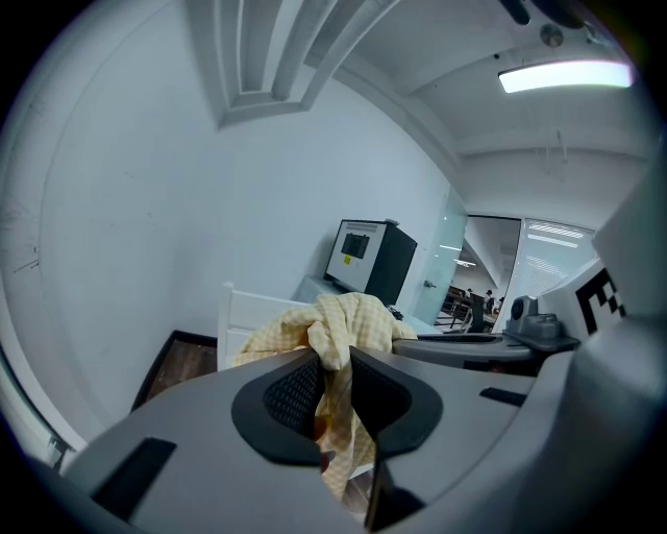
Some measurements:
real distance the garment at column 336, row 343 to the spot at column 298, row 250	109 centimetres
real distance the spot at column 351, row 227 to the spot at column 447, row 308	459 centimetres
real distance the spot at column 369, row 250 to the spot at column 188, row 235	114 centimetres
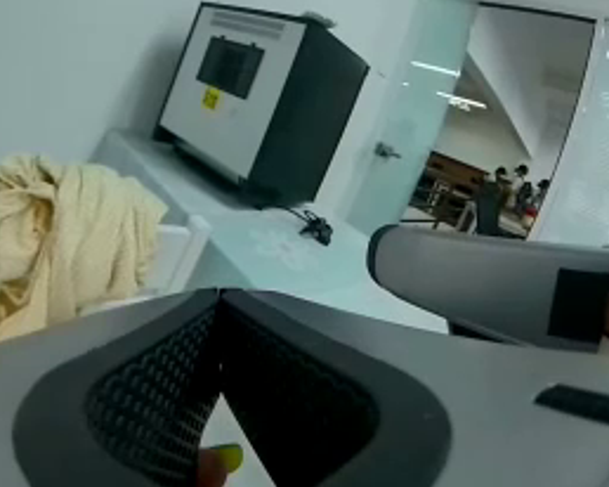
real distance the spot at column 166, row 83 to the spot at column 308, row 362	117 centimetres
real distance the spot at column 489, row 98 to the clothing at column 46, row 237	497 centimetres
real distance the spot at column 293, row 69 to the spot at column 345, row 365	76 centimetres
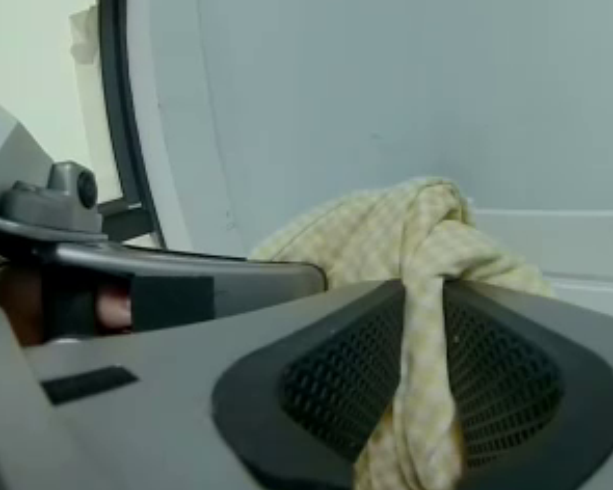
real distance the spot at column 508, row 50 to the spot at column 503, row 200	60 centimetres
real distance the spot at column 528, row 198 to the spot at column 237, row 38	112 centimetres
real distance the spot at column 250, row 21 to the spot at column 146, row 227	60 centimetres
